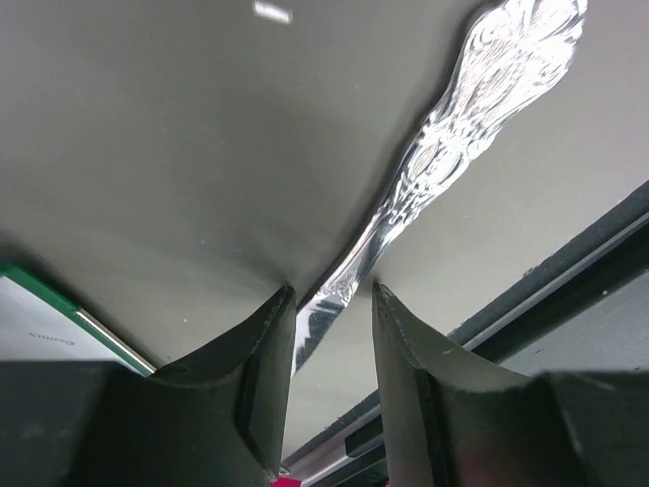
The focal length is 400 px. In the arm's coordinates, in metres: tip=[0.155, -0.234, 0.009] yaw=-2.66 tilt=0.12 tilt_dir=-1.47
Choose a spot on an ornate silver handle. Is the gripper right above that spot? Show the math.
Ornate silver handle: at (519, 46)
Going straight down, the gripper lands at: (332, 295)
Offset right in the image ≈ 0.043 m
Offset up in the image ≈ 0.088 m
Image right, in the arm's axes = (cos(yaw), sin(yaw)) = (cos(-2.66), sin(-2.66)) = (-0.886, -0.463)
Image up, in the arm's axes = (-sin(yaw), cos(yaw)) = (0.463, -0.886)
Move = offset right × image right + offset up × image up = 0.043 × (-0.886, -0.463) + 0.088 × (0.463, -0.886) = (0.003, -0.098) m
Target = tip + move = (0.155, -0.234) + (0.003, -0.098) = (0.158, -0.332) m
Distance to move = √(0.003² + (-0.098)²) = 0.098 m
Lined up (within 0.02 m)? 0.098 ≥ 0.02, so no
